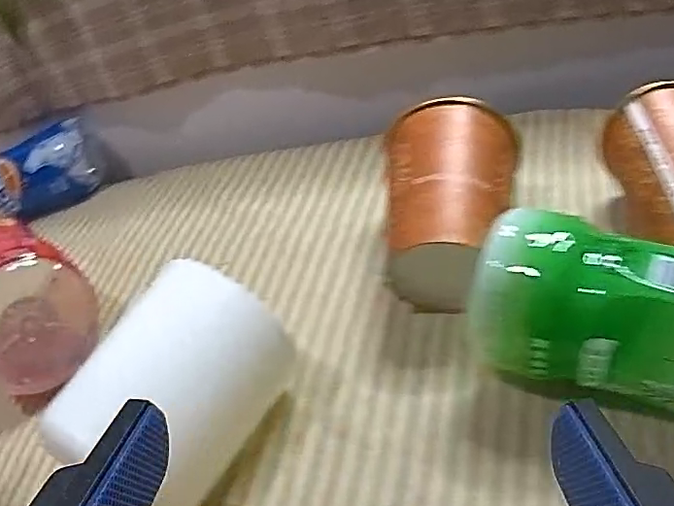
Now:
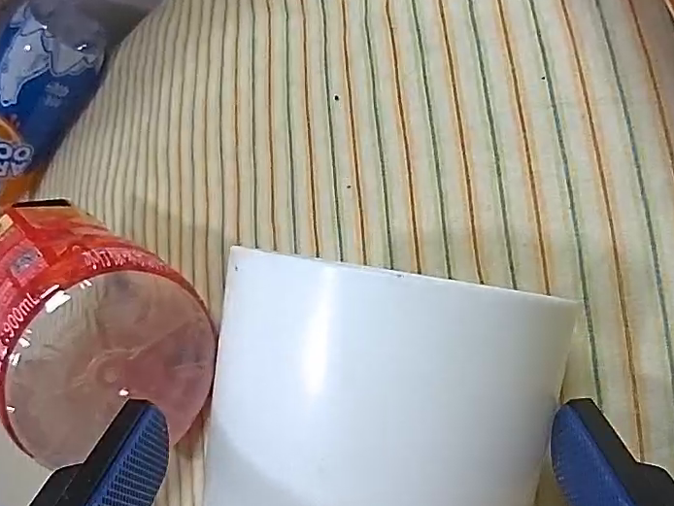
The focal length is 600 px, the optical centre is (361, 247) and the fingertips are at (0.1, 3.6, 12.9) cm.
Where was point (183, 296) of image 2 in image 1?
[90, 310]
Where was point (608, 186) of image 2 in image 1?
[332, 336]
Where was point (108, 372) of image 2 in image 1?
[28, 321]
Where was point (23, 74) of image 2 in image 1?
[49, 159]
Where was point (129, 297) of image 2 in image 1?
[68, 290]
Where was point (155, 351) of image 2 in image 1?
[61, 330]
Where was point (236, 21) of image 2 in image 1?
[191, 207]
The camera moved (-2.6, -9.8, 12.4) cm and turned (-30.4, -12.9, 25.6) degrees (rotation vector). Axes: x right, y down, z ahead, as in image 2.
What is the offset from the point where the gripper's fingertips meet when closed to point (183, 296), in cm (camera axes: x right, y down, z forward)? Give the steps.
In image 1: (90, 310)
Lens distortion: too large to triangulate
Depth by eye ~ 18.9 cm
Right of the camera ~ -5.8 cm
Down from the camera ~ 1.6 cm
From the fingertips = (right, down, depth) - fingertips = (-5.8, 1.6, 18.9) - (0.1, 3.6, 12.9) = (-5.9, -2.0, 6.0) cm
Would closing now pinch that exact spot? no
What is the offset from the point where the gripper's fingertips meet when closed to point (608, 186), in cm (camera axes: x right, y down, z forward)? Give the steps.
In image 1: (332, 336)
Lens distortion: noticeable, but triangulation still works here
Corrected for the turn = (332, 336) rotated by (30.4, 12.9, -25.6) degrees = (438, -15)
Parallax in y = -15 - 186 = -201 px
Pixels from centre = -15 - 247 = -262 px
Depth = (focal length * move down - pixels from centre * move ahead) / parallax = (600 * (-9.8) - (-262) * 12.4) / (-201) = (-5880 - (-3248.8)) / (-201) = -2631.2 / (-201) = 13.1 cm
Right of the camera ~ 5.8 cm
Down from the camera ~ -1.4 cm
From the fingertips = (right, down, depth) - fingertips = (5.8, -1.4, 13.1) - (0.1, 3.6, 12.9) = (5.7, -5.0, 0.2) cm
Would closing now pinch that exact spot? no
